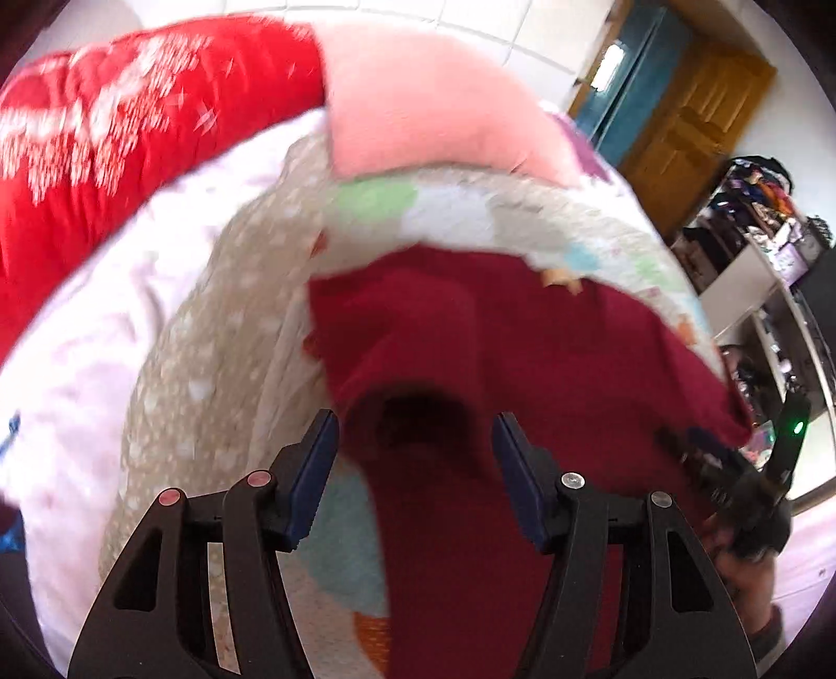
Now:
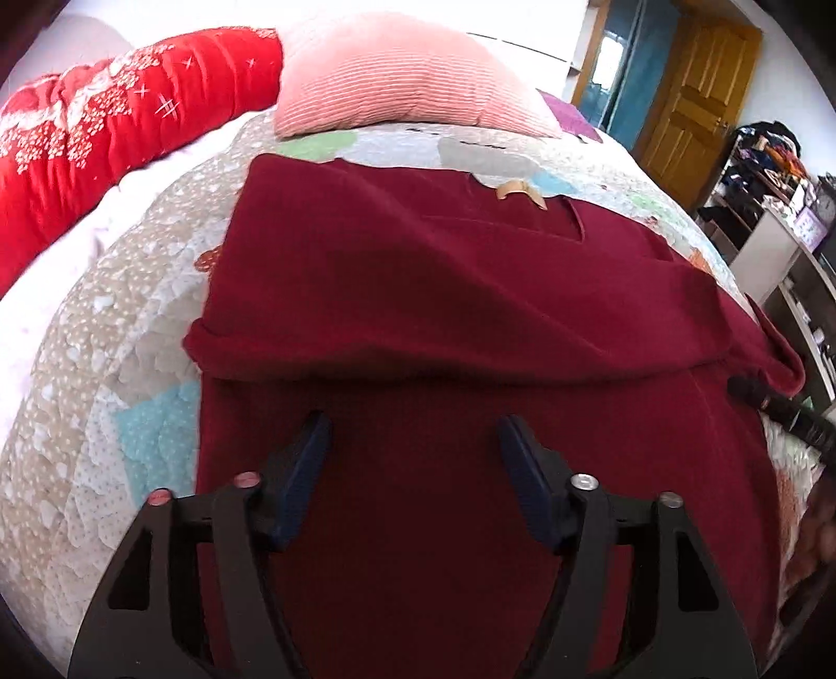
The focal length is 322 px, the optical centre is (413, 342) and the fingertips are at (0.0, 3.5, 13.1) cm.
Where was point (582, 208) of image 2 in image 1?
[604, 292]
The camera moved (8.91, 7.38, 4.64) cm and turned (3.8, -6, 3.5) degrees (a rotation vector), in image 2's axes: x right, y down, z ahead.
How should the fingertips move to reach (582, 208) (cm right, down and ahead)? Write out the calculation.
Same point in image 1: (604, 292)
Lens distortion: too large to triangulate
Depth by eye ≈ 25.0 cm
Right of the camera ≈ 15.6 cm
Down from the camera ≈ -12.4 cm
From the fingertips = (right, down, depth) - fingertips = (15.6, -12.4, 25.0) - (0.0, 3.5, 13.1) = (15.6, -15.9, 11.9) cm
Between the fingers? no
